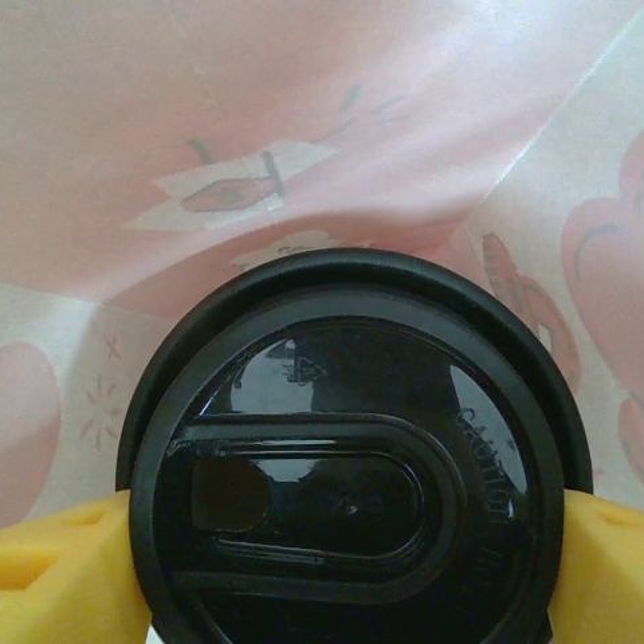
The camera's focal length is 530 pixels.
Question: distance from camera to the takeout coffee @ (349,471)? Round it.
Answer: About 3 inches.

